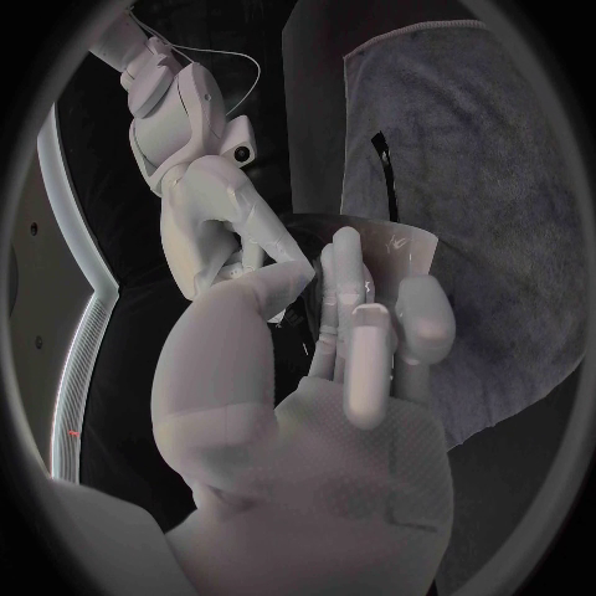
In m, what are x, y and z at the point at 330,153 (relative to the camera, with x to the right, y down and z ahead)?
(0.057, -0.213, 0.263)

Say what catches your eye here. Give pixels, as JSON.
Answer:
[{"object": "shiny packet", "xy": [404, 242]}]

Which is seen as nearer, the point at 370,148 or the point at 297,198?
the point at 370,148

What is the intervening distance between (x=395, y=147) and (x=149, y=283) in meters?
1.57

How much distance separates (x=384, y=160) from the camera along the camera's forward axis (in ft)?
0.49

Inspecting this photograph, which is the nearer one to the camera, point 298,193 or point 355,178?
point 355,178

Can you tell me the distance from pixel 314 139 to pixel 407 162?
268mm

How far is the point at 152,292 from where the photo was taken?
970mm

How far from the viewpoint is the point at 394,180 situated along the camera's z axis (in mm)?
147

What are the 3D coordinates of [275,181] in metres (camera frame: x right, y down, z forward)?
(-0.167, -0.619, 1.015)

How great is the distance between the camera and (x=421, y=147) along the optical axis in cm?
10.1

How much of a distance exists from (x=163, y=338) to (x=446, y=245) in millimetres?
1168

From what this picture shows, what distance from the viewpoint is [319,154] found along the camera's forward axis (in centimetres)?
30.8

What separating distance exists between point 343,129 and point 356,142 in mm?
44

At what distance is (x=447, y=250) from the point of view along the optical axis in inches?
4.19

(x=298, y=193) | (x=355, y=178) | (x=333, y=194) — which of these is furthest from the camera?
(x=298, y=193)

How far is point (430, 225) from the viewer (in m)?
0.12

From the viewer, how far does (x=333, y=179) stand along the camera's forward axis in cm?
28.2
